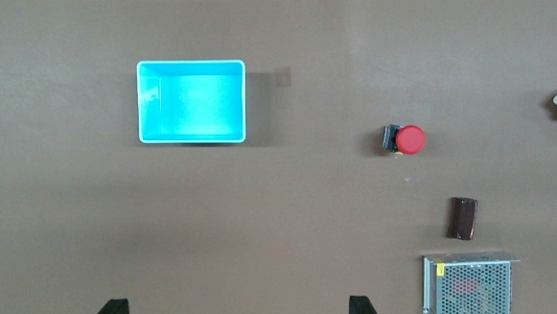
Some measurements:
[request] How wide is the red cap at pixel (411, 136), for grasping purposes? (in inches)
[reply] 1.5 inches.
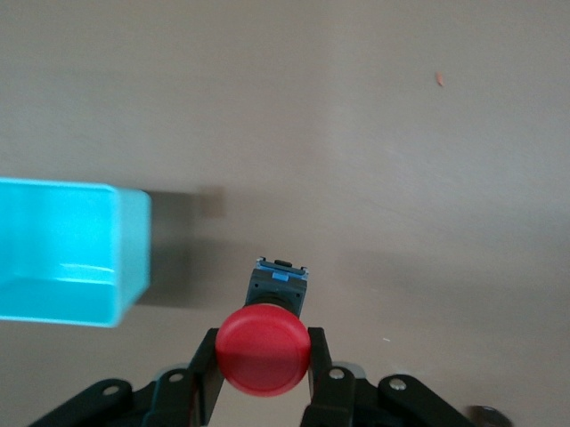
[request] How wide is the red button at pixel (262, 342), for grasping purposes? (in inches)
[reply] 1.5 inches.
